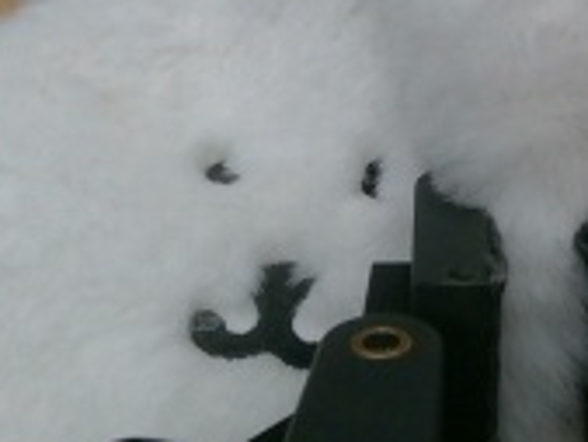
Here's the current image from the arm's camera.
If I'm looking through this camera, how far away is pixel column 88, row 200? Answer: 9.3 centimeters.
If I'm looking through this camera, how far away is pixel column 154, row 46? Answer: 9.9 centimeters.
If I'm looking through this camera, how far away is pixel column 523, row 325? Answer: 7.7 centimeters.
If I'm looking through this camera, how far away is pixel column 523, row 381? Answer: 7.7 centimeters.
